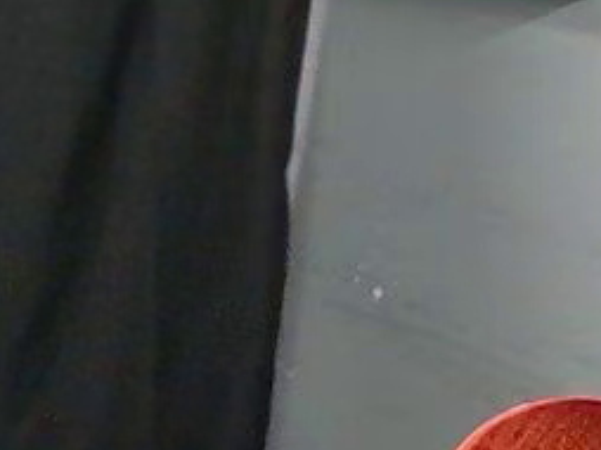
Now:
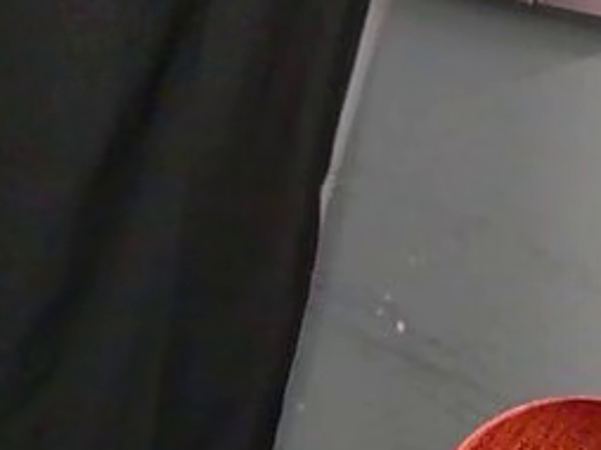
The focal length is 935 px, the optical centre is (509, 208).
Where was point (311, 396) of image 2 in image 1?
[300, 366]
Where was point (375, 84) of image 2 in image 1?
[327, 61]
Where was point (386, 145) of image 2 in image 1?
[345, 121]
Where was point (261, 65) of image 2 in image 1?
[213, 55]
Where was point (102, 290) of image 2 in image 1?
[87, 289]
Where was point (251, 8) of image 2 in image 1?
[197, 1]
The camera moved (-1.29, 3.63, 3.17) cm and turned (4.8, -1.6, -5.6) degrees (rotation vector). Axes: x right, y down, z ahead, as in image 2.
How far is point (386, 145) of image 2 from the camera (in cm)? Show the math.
In image 1: (345, 121)
Lens distortion: small
Corrected for the turn = (345, 121) rotated by (-4.8, 1.6, 5.6) degrees = (378, 186)
Parallax in y = 186 - 145 = 41 px
Pixels from centre = 186 - 208 = -22 px
Depth = (focal length × move down - pixels from centre × move ahead) / parallax = (935 × 3.63 - (-22) × 3.17) / 41 = (3394.05 - (-69.74)) / 41 = 3463.79 / 41 = 84.5 cm
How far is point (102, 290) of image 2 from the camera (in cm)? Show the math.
In image 1: (87, 289)
Lens distortion: small
Corrected for the turn = (87, 289) rotated by (-4.8, 1.6, 5.6) degrees = (105, 327)
Parallax in y = 327 - 290 = 37 px
Pixels from centre = 327 - 208 = 119 px
Depth = (focal length × move down - pixels from centre × move ahead) / parallax = (935 × 3.63 - 119 × 3.17) / 37 = (3394.05 - 377.23) / 37 = 3016.82 / 37 = 81.5 cm
